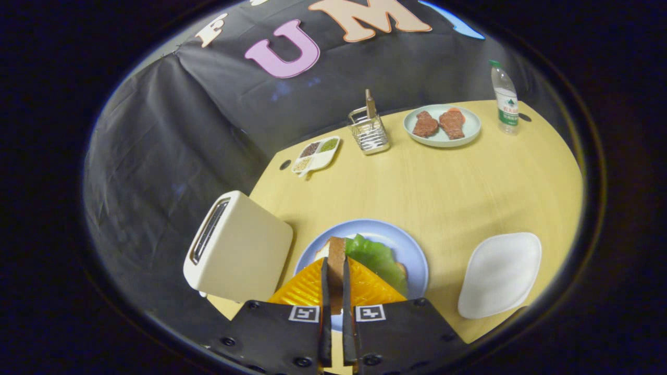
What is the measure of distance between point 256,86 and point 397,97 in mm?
598

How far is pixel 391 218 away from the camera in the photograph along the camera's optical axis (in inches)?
11.19

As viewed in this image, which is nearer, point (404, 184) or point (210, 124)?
point (404, 184)

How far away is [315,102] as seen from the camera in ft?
2.00

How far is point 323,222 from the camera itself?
345mm

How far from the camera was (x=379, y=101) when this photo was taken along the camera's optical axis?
556 millimetres

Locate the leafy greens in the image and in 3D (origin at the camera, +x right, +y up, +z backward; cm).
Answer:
[377, 257], at (5.0, -9.3, -20.3)

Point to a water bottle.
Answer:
(505, 99)

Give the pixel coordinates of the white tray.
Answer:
(500, 276)

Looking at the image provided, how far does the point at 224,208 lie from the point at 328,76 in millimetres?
613

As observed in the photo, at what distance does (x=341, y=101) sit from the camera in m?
0.59

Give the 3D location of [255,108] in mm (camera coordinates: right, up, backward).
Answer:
(-390, 463, -643)

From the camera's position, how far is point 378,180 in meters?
0.35

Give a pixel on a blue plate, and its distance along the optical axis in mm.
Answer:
(411,250), 212 mm

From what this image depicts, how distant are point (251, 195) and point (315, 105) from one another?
0.49 metres

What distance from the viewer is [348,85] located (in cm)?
52.4

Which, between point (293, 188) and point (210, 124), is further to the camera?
point (210, 124)

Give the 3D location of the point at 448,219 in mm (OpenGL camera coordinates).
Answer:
(176, -46, -229)

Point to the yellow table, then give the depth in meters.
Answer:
(448,192), 0.257 meters

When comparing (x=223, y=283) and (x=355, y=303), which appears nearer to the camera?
(x=355, y=303)

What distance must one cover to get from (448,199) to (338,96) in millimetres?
586

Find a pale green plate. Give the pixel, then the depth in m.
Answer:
(471, 127), 0.290 m

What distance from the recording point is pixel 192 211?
56.1 cm
